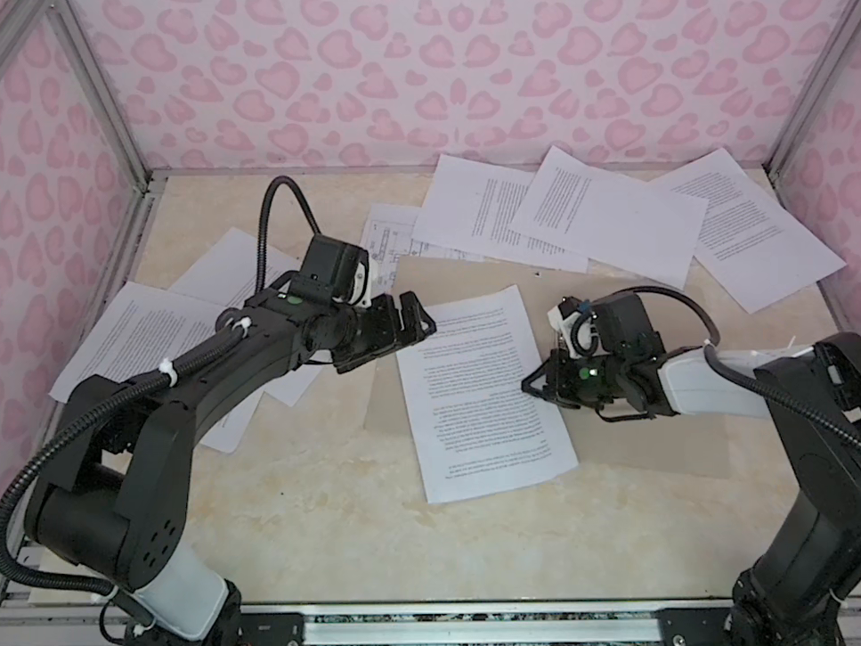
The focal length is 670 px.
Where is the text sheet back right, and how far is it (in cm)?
(751, 238), 112.5 cm
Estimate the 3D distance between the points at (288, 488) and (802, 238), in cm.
91.7
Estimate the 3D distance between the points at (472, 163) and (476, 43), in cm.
25.0
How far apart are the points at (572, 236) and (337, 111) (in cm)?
46.4
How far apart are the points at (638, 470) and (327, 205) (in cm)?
66.3
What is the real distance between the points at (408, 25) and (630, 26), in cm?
35.0
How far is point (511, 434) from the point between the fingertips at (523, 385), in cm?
7.5
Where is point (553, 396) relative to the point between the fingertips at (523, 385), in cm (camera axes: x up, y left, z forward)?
1.1, -2.1, -10.7
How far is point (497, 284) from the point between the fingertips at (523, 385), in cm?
17.4
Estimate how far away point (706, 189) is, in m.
1.19
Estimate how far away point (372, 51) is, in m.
1.08
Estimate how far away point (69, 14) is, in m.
1.00
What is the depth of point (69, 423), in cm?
47.2
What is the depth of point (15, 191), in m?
0.93
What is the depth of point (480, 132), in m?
1.21
